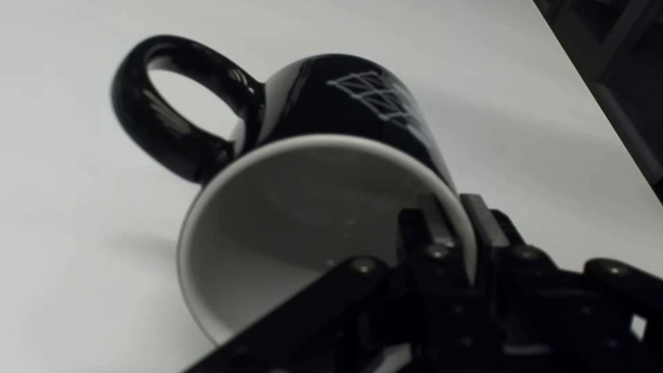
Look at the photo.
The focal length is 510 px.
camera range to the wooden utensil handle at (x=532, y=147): no wooden utensil handle in this image
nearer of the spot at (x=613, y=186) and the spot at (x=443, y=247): the spot at (x=443, y=247)
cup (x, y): (x=320, y=191)
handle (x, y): (x=136, y=97)
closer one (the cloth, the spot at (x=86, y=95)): can't see any cloth
